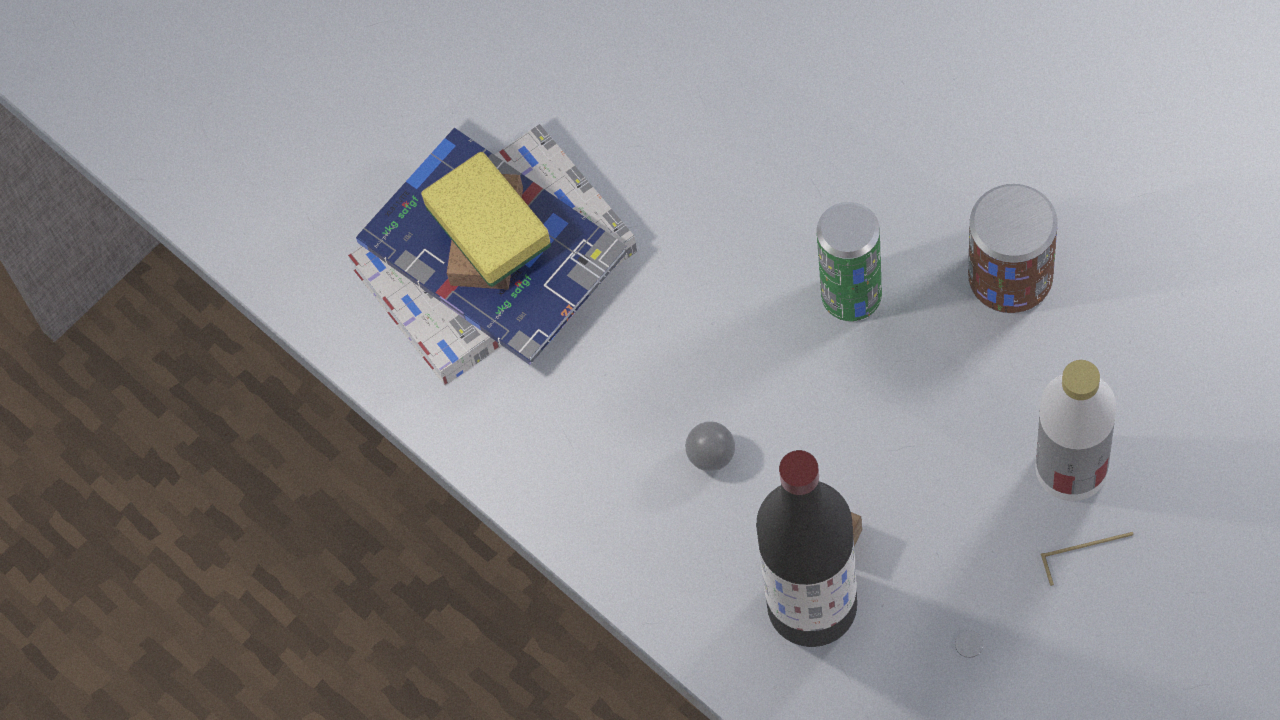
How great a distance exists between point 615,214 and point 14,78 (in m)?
0.59

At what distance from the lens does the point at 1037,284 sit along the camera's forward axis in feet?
9.07

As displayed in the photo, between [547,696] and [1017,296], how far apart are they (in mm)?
1045

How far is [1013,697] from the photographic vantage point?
2.67 m

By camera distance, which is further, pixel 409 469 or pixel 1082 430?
pixel 409 469

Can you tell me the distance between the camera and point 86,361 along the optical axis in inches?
151.26

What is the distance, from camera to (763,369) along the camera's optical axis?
280.5 cm

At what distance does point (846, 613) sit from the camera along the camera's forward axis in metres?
2.66

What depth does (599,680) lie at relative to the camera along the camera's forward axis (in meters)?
3.62

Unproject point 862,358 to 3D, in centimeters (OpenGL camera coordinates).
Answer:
(19.3, 0.1, -280.2)

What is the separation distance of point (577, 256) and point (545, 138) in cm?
12.9

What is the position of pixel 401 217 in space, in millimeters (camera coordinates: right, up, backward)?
(-210, 126, -2847)

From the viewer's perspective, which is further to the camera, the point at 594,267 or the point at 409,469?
the point at 409,469

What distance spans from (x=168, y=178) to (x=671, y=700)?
3.231 ft

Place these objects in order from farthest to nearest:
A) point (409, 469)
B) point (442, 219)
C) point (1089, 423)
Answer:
point (409, 469)
point (442, 219)
point (1089, 423)

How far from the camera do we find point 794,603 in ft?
8.55

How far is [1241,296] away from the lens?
9.175 ft
